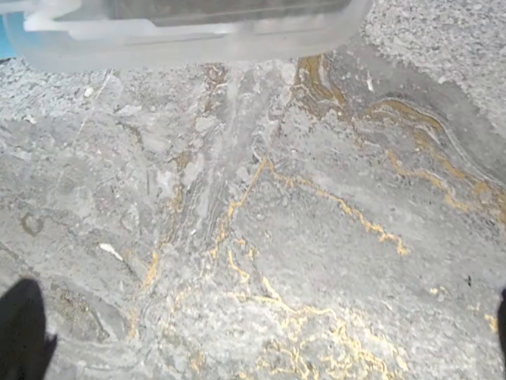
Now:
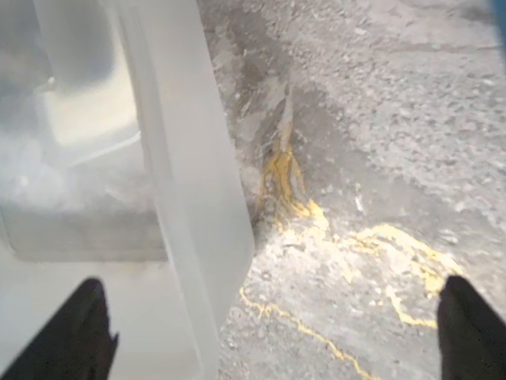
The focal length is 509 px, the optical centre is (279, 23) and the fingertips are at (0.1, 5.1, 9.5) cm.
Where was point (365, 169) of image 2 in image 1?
[375, 58]
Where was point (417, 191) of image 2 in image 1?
[412, 71]
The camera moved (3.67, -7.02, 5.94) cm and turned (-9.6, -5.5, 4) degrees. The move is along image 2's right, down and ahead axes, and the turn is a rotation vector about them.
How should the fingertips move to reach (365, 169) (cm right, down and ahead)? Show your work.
In image 1: (375, 58)
Lens distortion: small
Without the rotation = (375, 58) rotated by (9.6, 5.5, -4) degrees = (426, -36)
Parallax in y = -36 - 169 = -205 px
Pixels from centre = -36 - 23 = -59 px
Depth = (focal length × move down - pixels from centre × move ahead) / parallax = (509 × (-7.02) - (-59) × 5.94) / (-205) = (-3573.18 - (-350.46)) / (-205) = -3222.72 / (-205) = 15.7 cm
Right of the camera ≈ 2.7 cm
Down from the camera ≈ 4.2 cm
From the fingertips = (right, down, depth) - fingertips = (2.7, 4.2, 15.7) - (0.1, 5.1, 9.5) = (2.6, -0.9, 6.2) cm
Is that point where the fingertips would close? no
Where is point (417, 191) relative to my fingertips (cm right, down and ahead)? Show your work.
In image 1: (412, 71)
Lens distortion: small
Without the rotation = (412, 71) rotated by (9.6, 5.5, -4) degrees = (466, -26)
Parallax in y = -26 - 191 = -217 px
Pixels from centre = -26 - 23 = -49 px
Depth = (focal length × move down - pixels from centre × move ahead) / parallax = (509 × (-7.02) - (-49) × 5.94) / (-217) = (-3573.18 - (-291.06)) / (-217) = -3282.12 / (-217) = 15.1 cm
Right of the camera ≈ 4.1 cm
Down from the camera ≈ 4.6 cm
From the fingertips = (right, down, depth) - fingertips = (4.1, 4.6, 15.1) - (0.1, 5.1, 9.5) = (4.0, -0.5, 5.6) cm
Is that point where the fingertips would close? no
